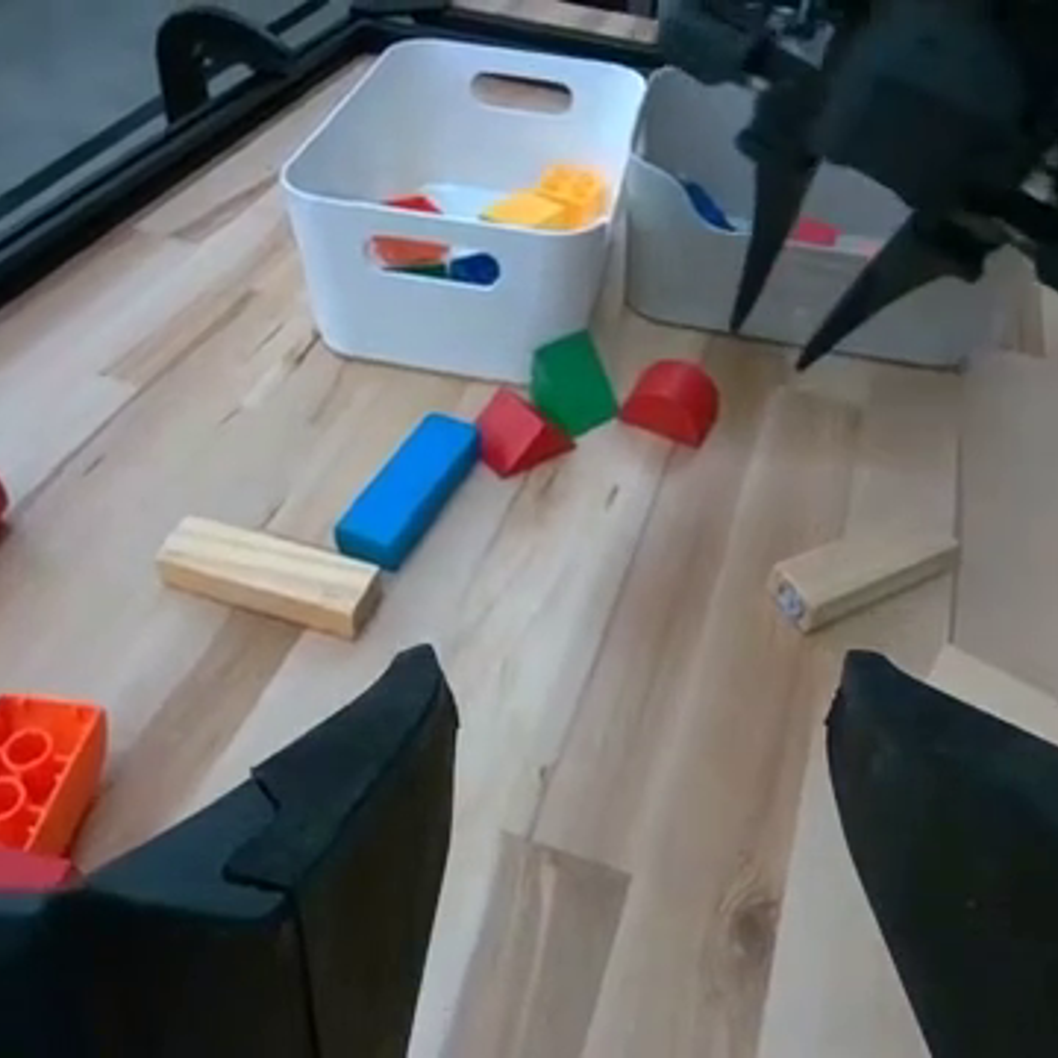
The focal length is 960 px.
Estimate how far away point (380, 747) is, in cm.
7.9
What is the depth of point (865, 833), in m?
0.094
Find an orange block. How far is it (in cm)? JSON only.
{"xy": [16, 794], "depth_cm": 26.5}
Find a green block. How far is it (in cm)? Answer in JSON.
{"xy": [577, 401], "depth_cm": 41.7}
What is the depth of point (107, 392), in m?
0.418
